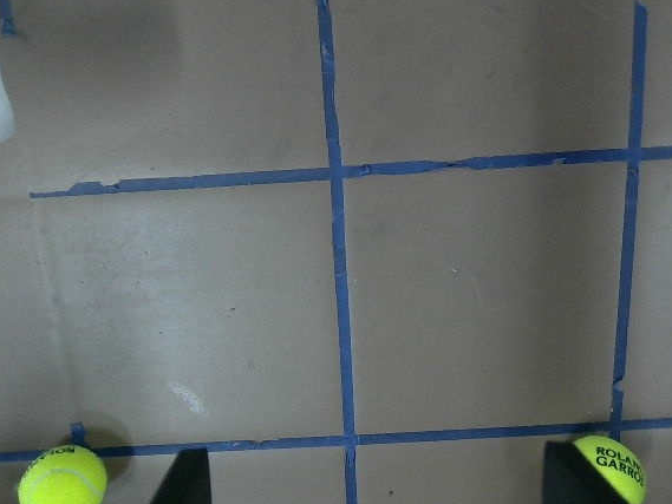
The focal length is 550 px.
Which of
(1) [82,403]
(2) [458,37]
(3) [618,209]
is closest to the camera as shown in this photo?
(2) [458,37]

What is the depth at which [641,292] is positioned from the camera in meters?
0.46

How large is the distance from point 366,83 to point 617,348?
310 millimetres

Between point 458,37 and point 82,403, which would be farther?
point 82,403

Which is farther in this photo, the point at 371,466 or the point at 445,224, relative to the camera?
the point at 371,466

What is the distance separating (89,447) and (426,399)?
30.8 cm

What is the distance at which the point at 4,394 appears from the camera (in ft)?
1.58

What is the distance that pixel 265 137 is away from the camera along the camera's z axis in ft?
1.42

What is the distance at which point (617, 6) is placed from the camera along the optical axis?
0.41 meters

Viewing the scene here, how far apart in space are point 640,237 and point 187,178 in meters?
0.37

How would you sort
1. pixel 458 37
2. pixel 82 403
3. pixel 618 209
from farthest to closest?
1. pixel 82 403
2. pixel 618 209
3. pixel 458 37

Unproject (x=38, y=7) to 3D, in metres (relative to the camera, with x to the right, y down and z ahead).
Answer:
(-0.225, -0.185, 0.413)

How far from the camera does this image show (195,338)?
18.48 inches

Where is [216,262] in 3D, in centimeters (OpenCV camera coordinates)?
(-9.9, 0.9, 45.5)

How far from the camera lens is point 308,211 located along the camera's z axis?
44.5 centimetres

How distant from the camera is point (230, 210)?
44.5cm

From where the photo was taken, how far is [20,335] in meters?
0.47

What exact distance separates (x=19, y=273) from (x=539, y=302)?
43.9 cm

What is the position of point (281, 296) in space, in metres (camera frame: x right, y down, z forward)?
(-0.046, 0.038, 0.461)

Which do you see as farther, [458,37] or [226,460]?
[226,460]

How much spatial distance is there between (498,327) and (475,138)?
0.527 feet

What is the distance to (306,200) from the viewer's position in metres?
0.44

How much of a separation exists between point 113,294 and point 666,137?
18.42 inches
